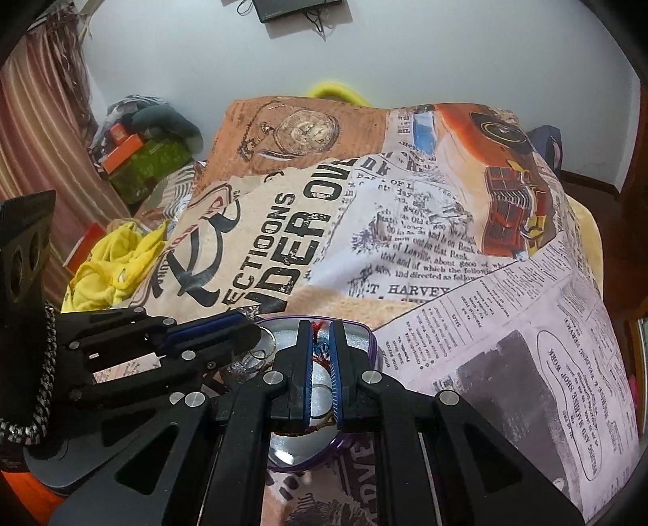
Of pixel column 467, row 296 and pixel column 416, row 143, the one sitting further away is pixel column 416, row 143.
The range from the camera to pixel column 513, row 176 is 11 inches.
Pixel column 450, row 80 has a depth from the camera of 32 inches.
